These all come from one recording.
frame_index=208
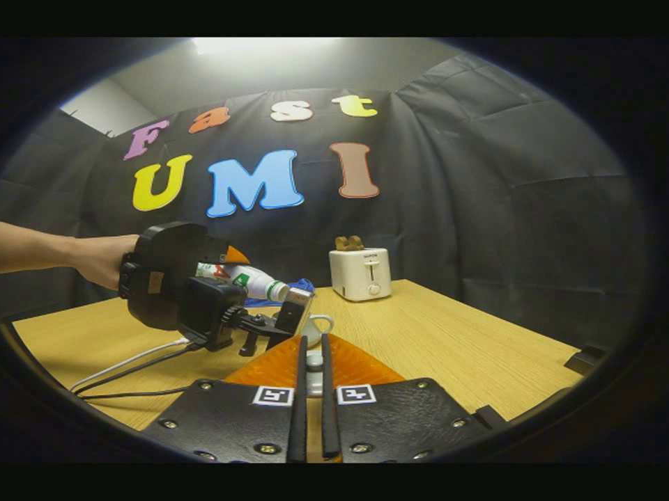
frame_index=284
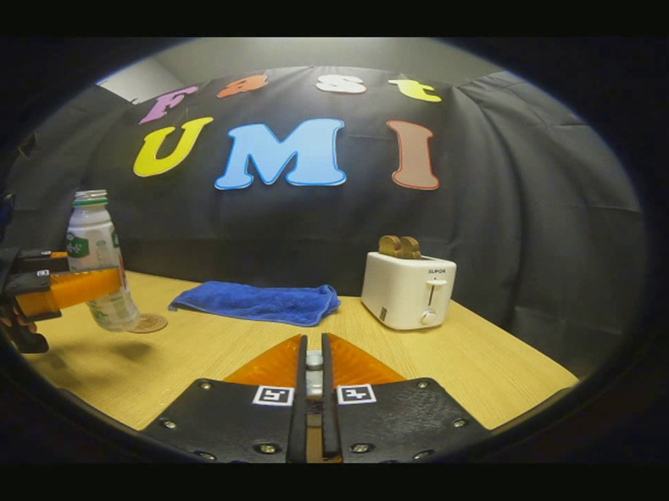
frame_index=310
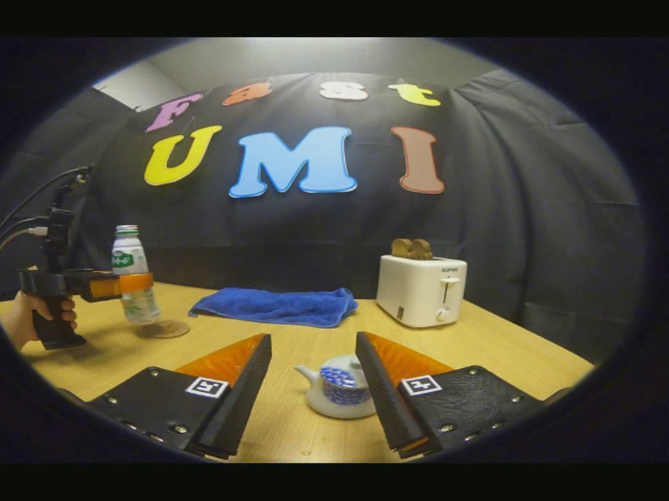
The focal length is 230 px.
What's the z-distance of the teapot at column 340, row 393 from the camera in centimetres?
It's 14.2 centimeters away.
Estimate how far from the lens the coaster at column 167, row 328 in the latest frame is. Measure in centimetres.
The camera is 28.1 centimeters from the coaster at column 167, row 328 in the latest frame.
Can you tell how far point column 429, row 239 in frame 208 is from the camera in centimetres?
That's 73.1 centimeters.
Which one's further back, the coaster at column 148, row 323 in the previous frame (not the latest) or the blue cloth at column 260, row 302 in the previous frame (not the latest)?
The blue cloth is further.
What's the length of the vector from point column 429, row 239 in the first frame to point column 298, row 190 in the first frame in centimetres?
roughly 50.5 centimeters
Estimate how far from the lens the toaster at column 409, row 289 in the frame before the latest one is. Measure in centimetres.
35.6 centimeters, roughly.
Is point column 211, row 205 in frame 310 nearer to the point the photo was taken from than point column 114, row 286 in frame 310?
No.
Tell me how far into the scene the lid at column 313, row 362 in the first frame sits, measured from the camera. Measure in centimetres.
Roughly 10.5 centimeters from the viewpoint.
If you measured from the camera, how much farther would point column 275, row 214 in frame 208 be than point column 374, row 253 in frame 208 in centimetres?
Point column 275, row 214 in frame 208 is farther by 21.2 centimeters.
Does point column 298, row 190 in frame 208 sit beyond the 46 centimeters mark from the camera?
Yes.
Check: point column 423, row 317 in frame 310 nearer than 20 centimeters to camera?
No.
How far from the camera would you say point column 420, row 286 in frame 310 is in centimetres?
Approximately 37.3 centimeters.
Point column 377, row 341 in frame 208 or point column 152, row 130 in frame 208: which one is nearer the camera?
Point column 377, row 341 in frame 208, by the look of it.
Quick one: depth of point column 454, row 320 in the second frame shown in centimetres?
It's roughly 42.5 centimeters from the lens.
